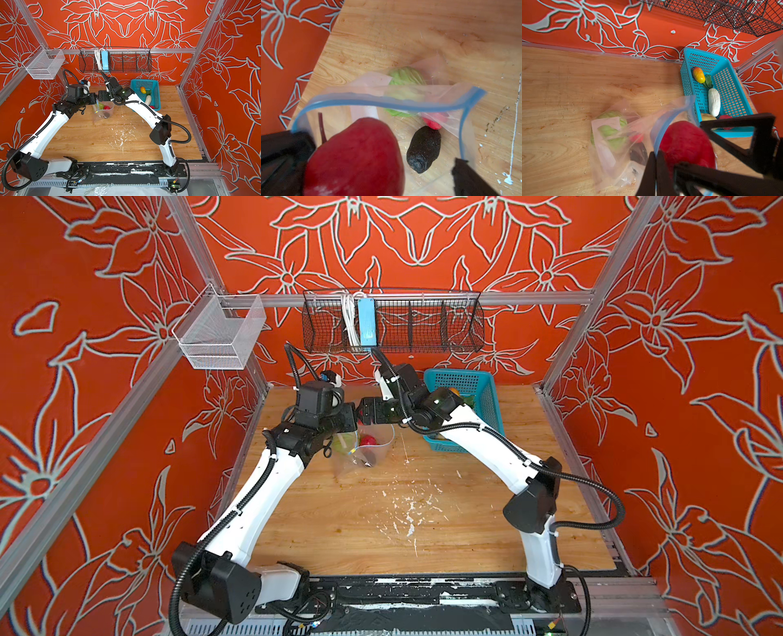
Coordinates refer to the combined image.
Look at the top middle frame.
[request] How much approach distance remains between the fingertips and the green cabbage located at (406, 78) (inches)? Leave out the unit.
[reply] 7.9
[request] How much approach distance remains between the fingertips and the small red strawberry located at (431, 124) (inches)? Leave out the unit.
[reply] 6.8
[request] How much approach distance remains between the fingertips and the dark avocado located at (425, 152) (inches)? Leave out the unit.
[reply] 4.7
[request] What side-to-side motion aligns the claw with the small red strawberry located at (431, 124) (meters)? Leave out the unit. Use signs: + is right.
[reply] +0.097
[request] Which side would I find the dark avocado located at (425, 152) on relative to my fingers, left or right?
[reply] right
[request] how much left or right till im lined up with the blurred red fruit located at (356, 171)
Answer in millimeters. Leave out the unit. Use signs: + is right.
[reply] -12
